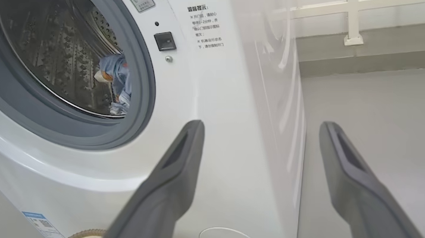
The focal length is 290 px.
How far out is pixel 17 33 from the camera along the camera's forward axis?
0.547 meters

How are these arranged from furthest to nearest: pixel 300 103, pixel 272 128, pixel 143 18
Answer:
1. pixel 300 103
2. pixel 272 128
3. pixel 143 18

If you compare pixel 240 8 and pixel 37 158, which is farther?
pixel 37 158

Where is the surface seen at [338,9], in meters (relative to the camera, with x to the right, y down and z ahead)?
(0.443, -0.391, 0.947)

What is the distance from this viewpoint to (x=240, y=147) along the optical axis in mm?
388

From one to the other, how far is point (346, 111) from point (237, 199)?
57.9 centimetres

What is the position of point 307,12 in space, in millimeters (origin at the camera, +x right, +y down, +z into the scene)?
(337, -386, 977)

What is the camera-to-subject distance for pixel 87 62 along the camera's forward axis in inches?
27.19

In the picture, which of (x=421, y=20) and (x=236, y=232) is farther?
(x=421, y=20)

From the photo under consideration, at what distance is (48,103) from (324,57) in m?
0.856

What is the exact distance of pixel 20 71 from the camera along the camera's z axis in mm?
538

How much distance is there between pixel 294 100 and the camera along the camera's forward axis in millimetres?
620

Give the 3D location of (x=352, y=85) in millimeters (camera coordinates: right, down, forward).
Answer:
(496, -117, 971)

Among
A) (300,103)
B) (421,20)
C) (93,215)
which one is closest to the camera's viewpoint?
(93,215)

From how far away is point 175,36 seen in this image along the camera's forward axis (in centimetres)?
33.4

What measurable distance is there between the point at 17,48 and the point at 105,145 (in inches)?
9.68

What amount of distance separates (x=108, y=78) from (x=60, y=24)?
0.751ft

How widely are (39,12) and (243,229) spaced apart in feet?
1.916

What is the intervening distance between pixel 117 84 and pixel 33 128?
0.149 metres

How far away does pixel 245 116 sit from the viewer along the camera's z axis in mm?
354

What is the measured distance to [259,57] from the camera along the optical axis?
1.163 ft

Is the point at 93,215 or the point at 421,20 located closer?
the point at 93,215

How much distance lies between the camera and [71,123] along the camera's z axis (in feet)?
1.782
